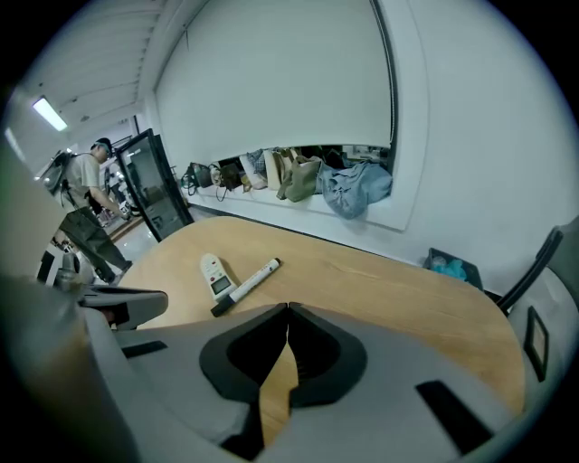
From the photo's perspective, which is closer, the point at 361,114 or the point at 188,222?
the point at 361,114

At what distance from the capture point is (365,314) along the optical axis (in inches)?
6.32

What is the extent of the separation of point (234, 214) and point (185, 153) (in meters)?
1.557

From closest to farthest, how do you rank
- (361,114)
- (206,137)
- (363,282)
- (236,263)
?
(363,282), (236,263), (361,114), (206,137)

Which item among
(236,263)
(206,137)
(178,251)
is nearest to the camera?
(236,263)

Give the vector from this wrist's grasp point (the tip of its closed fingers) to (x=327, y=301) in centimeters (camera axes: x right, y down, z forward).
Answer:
(6.4, 4.7, 8.0)

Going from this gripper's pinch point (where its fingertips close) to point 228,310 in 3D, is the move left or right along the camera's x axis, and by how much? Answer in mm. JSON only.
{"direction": "left", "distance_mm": 88}

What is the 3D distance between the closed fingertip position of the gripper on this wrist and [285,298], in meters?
0.104

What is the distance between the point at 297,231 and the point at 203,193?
4.465ft

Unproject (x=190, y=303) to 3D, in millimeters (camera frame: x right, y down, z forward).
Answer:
(-177, 125, 200)

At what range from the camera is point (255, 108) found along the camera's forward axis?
76.8 cm

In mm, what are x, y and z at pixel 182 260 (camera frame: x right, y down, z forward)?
(-273, 69, 297)

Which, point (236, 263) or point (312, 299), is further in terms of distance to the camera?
point (236, 263)

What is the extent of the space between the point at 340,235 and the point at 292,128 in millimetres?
723

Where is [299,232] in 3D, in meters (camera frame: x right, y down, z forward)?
(0.073, -0.006, 0.937)

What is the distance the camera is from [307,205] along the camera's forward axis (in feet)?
2.486

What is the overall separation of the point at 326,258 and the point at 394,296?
135 millimetres

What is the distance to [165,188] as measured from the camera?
2.736 feet

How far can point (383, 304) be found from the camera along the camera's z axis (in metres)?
0.166

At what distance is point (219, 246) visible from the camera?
32.9 centimetres

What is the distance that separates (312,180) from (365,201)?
0.915 ft

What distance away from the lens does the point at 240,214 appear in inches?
49.27

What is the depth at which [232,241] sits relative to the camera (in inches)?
13.34

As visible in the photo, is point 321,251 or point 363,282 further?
point 321,251

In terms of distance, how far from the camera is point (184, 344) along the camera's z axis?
0.043 meters

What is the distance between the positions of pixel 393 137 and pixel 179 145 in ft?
8.964

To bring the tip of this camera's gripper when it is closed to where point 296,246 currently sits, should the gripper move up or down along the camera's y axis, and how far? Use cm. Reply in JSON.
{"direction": "up", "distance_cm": 2.5}
